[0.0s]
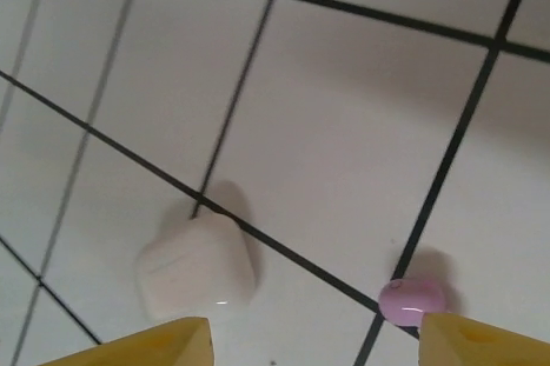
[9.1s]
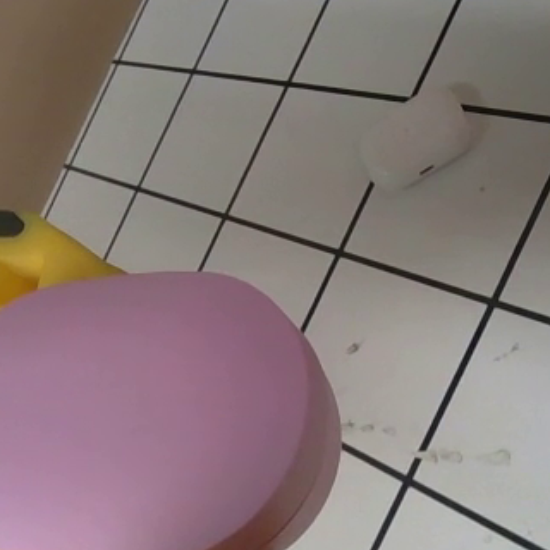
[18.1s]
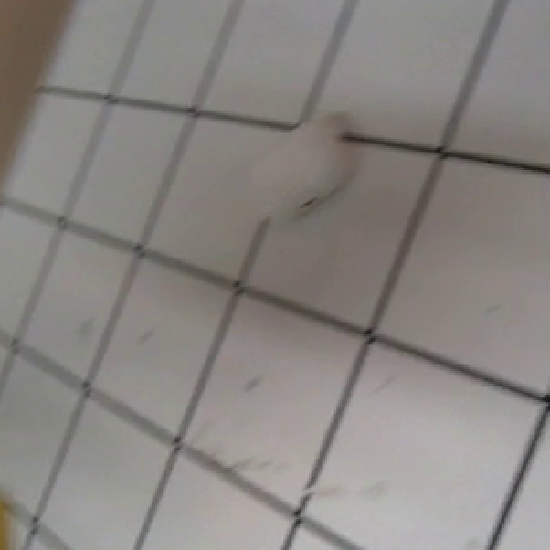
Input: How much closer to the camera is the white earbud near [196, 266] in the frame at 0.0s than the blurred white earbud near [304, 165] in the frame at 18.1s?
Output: 8.0 inches.
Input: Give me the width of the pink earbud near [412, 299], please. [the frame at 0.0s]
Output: 0.9 inches.
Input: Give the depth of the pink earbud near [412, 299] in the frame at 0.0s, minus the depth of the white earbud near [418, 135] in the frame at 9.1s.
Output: -8.7 inches.
